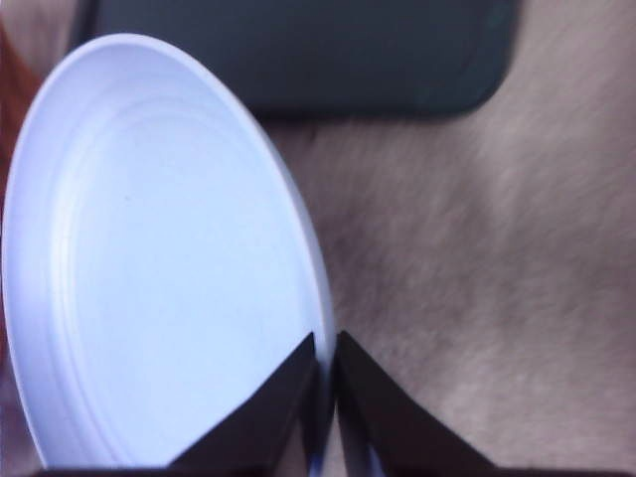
> pixel <225, 393> vs pixel <84, 240>, which is further away
pixel <84, 240>
> Tell me how far into the scene the tray at <297, 55> sits, measured from the camera. Answer in centimetres. Round it. Write numbers in words.
twenty-two centimetres
> What is the Euclidean distance between the plate at <150, 268> and the tray at <297, 55>, in centimetres? Round it. Write numbers in words.
twelve centimetres
> Which sits closer to the camera, the plate at <150, 268> or pixel <521, 433>, in this frame?
pixel <521, 433>
> Does pixel <389, 408> or pixel <288, 90> sit farther from the camera?
pixel <288, 90>
> I'd like the distance from the camera to pixel <107, 126>. Answer in centimetres. Round it. Write numbers in words.
eighteen centimetres
> distance camera pixel <508, 353>
Answer in centimetres. Round it. Write numbers in words.
seventeen centimetres
> Say how far pixel <225, 393> is from pixel <521, 433>. Answer in centimetres. Round it. Write numbers in words.
eleven centimetres
